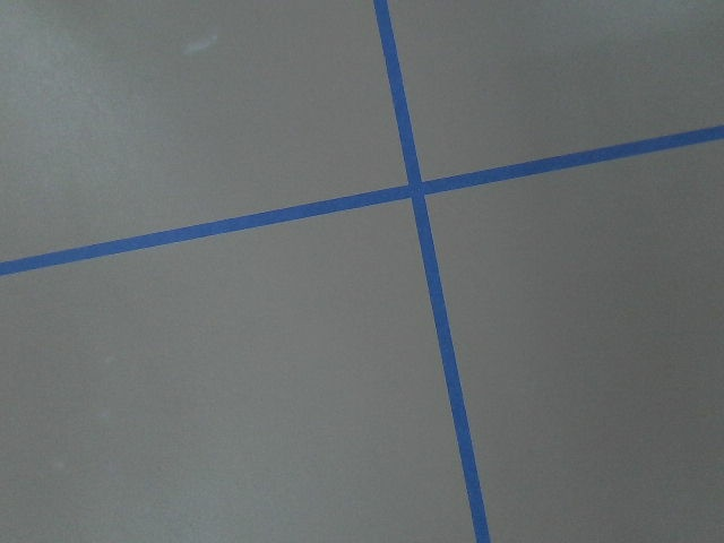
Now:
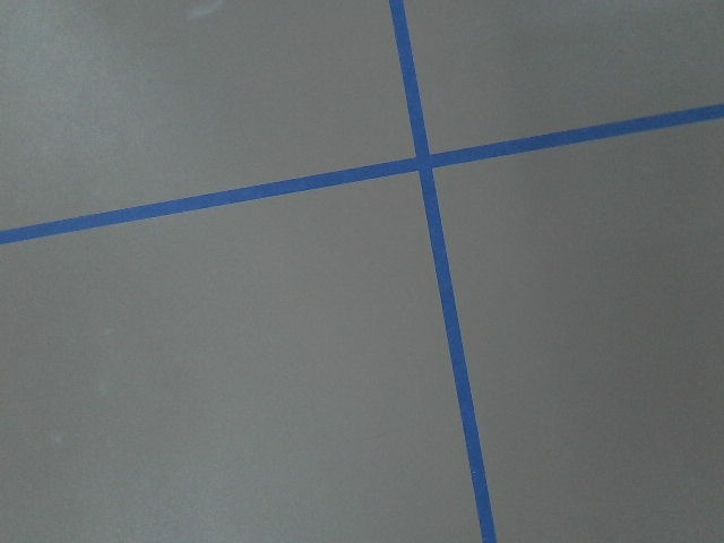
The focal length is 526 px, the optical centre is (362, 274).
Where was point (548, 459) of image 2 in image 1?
[543, 480]
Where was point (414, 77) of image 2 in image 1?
[405, 107]
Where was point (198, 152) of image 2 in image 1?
[196, 182]
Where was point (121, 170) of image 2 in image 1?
[121, 201]
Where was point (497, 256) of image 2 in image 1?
[489, 280]
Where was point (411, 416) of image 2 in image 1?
[408, 439]
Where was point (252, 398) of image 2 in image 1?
[252, 423]
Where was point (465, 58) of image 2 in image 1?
[455, 87]
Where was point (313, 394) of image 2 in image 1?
[312, 418]
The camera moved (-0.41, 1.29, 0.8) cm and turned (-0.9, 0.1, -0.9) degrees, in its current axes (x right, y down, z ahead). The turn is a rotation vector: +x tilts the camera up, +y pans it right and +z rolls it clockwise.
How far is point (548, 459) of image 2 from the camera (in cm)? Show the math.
Same point in image 1: (543, 480)
Lens distortion: small
With the camera's turn undone = (543, 480) rotated by (0.9, -0.1, 0.9) degrees = (538, 473)
Shift in y = 473 - 459 = 14 px
Pixels from centre = 473 - 274 = 199 px
Depth = (focal length * move down - pixels from centre * move ahead) / shift = (526 * 1.29 - 199 * 0.8) / 14 = (678.54 - 159.2) / 14 = 519.34 / 14 = 37.1 cm
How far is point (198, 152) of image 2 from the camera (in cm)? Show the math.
Same point in image 1: (196, 182)
Lens distortion: small
With the camera's turn undone = (196, 182) rotated by (0.9, -0.1, 0.9) degrees = (196, 171)
Shift in y = 171 - 152 = 19 px
Pixels from centre = 171 - 274 = -103 px
Depth = (focal length * move down - pixels from centre * move ahead) / shift = (526 * 1.29 - (-103) * 0.8) / 19 = (678.54 - (-82.4)) / 19 = 760.94 / 19 = 40.0 cm
